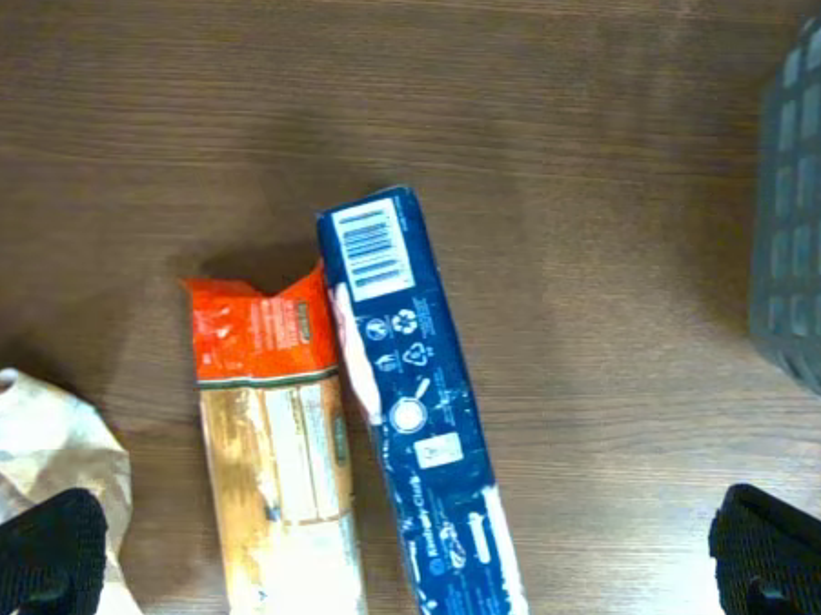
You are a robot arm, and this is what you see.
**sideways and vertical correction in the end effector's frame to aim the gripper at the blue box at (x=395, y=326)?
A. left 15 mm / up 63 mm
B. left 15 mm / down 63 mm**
B

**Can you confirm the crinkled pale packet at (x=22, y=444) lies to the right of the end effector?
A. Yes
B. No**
B

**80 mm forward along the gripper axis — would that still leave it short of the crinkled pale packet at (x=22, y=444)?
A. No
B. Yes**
B

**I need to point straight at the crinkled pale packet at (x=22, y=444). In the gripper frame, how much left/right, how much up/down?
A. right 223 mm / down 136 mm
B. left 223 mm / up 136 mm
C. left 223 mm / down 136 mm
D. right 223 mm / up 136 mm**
C

